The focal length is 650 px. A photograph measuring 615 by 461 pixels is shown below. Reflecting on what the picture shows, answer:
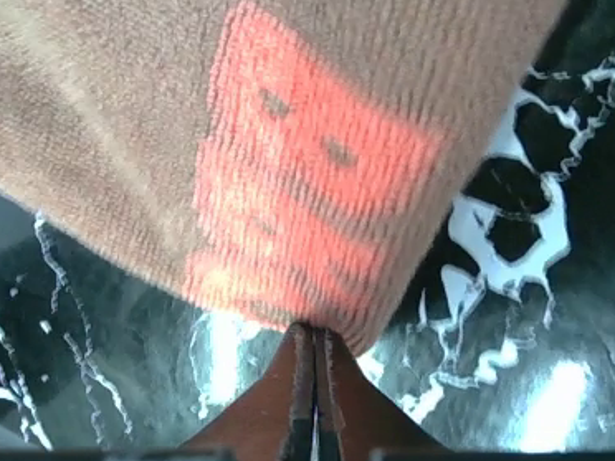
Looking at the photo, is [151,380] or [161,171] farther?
[151,380]

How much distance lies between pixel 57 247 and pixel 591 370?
145 millimetres

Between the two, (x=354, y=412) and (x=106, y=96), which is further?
(x=106, y=96)

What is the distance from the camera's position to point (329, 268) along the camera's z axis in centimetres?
12.7

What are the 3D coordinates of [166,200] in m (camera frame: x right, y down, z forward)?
(-0.029, -0.006, 0.134)

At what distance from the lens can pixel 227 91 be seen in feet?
0.380

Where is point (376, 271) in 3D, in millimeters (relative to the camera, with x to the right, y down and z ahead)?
(13, 8, 124)

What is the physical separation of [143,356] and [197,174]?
0.292ft

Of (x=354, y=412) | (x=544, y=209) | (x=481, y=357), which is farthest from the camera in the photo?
(x=481, y=357)

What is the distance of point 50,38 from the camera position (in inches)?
4.96

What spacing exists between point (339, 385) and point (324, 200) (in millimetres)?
34

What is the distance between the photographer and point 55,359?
22.3cm

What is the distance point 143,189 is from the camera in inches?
5.30

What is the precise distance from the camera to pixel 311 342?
0.431 ft

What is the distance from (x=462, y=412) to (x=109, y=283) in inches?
4.05

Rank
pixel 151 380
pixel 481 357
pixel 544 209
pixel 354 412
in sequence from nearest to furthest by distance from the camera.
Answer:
pixel 354 412, pixel 544 209, pixel 481 357, pixel 151 380

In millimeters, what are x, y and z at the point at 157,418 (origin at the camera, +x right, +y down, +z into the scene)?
(-49, 62, 210)

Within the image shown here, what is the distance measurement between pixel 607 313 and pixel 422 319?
0.037 metres

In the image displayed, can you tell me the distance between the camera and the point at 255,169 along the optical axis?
0.121 meters

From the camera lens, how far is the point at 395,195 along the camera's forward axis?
0.112 meters

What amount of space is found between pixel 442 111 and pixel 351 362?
48 mm

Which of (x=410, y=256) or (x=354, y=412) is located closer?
(x=354, y=412)

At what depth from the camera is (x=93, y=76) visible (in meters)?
0.126
